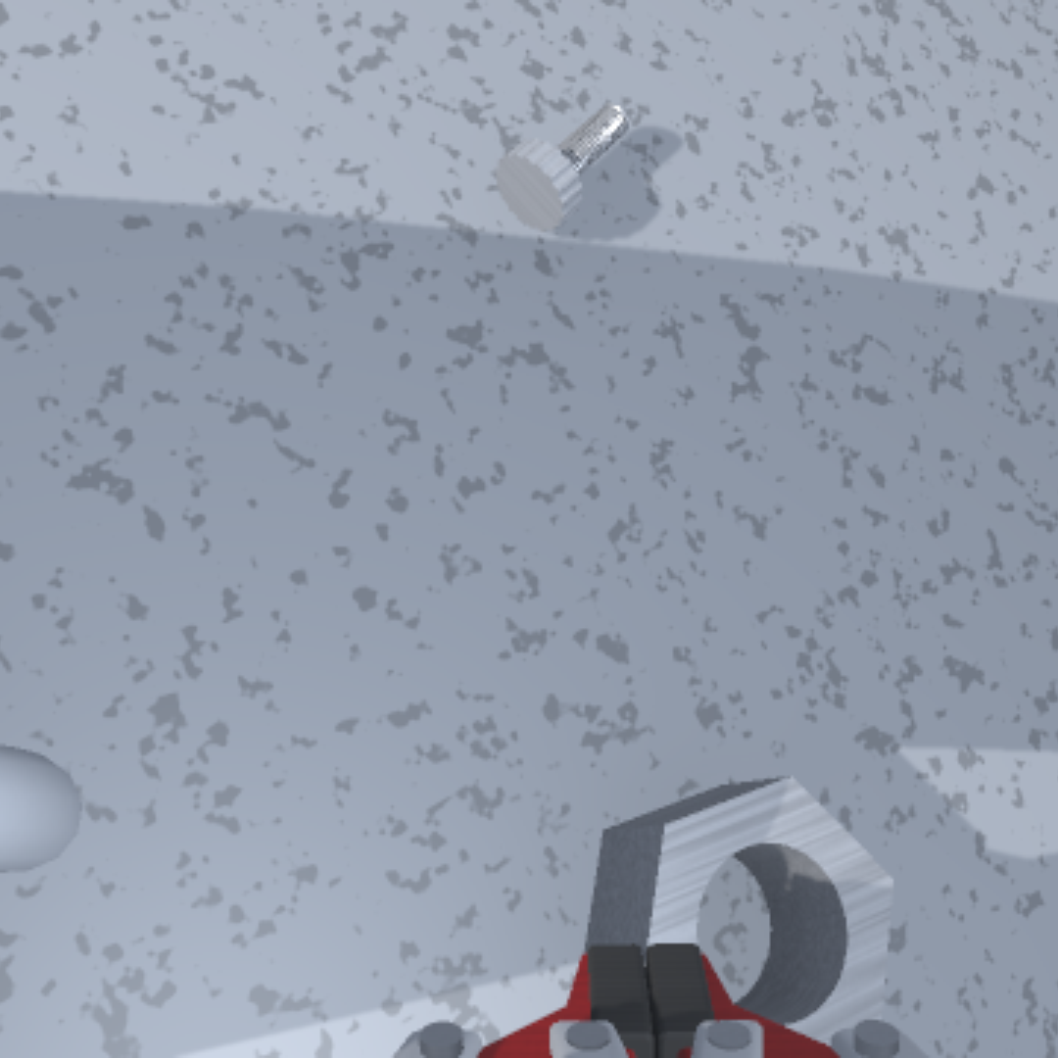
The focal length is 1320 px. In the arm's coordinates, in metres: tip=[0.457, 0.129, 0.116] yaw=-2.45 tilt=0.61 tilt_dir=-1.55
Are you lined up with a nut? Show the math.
Nut: pixel (794, 883)
Going straight down, the gripper lands at: (530, 1003)
Gap right in the picture ≈ 0.039 m
Gap up in the picture ≈ 0.016 m
Picture right, in the arm's axes = (cos(yaw), sin(yaw)) = (cos(-2.45), sin(-2.45)) = (-0.770, -0.638)
Picture up, in the arm's axes = (-sin(yaw), cos(yaw)) = (0.638, -0.770)
Move = gap right × picture right + gap up × picture up = 0.039 × (-0.770, -0.638) + 0.016 × (0.638, -0.770) = (-0.020, -0.037) m
Goal = tip + move = (0.457, 0.129) + (-0.020, -0.037) = (0.437, 0.092) m
Distance to move = √((-0.020)² + (-0.037)²) = 0.042 m
Lined up (within 0.02 m)? 0.042 ≥ 0.02, so no
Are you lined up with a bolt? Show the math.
Bolt: pixel (553, 171)
Going straight down, the gripper lands at: (530, 1003)
Gap right in the picture ≈ 0.000 m
Gap up in the picture ≈ 0.126 m
Picture right, in the arm's axes = (cos(yaw), sin(yaw)) = (cos(-2.45), sin(-2.45)) = (-0.770, -0.638)
Picture up, in the arm's axes = (-sin(yaw), cos(yaw)) = (0.638, -0.770)
Move = gap right × picture right + gap up × picture up = 0.000 × (-0.770, -0.638) + 0.126 × (0.638, -0.770) = (0.080, -0.097) m
Goal = tip + move = (0.457, 0.129) + (0.080, -0.097) = (0.537, 0.032) m
Distance to move = √(0.080² + (-0.097)²) = 0.126 m
Lined up (within 0.02 m)? 0.126 ≥ 0.02, so no
